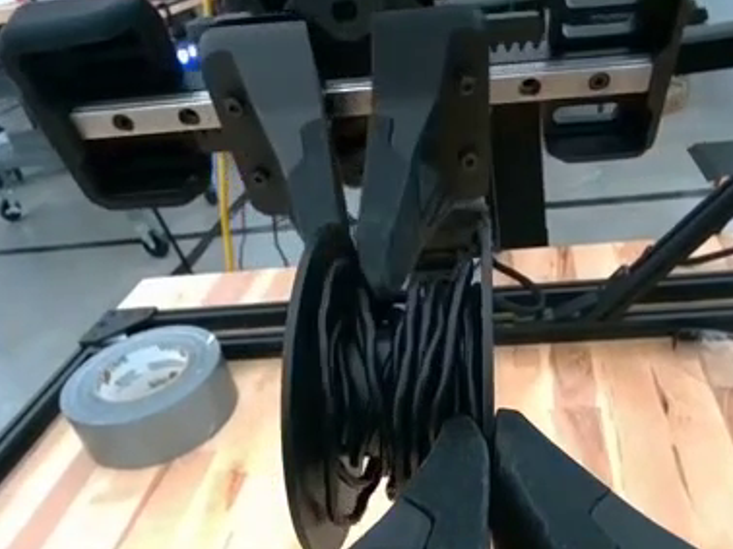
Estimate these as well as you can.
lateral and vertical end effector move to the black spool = 0.020 m to the left, then 0.005 m up
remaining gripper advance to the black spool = 0.027 m
